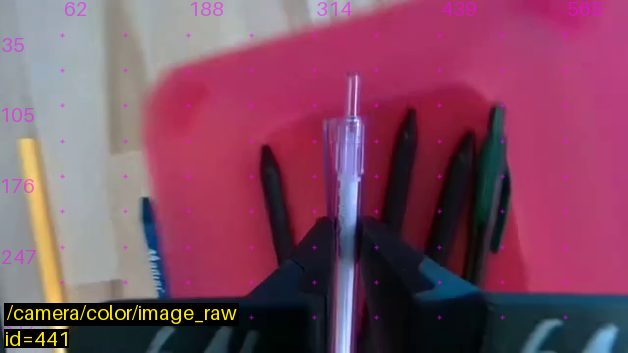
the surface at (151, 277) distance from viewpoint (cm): 17
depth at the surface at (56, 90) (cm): 18
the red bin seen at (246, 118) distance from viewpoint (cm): 16
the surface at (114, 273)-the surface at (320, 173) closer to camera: surface at (320, 173)
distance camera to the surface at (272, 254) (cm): 15
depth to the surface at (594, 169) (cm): 13
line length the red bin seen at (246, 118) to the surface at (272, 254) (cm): 7
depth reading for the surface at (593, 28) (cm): 13
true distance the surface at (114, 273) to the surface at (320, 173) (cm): 13
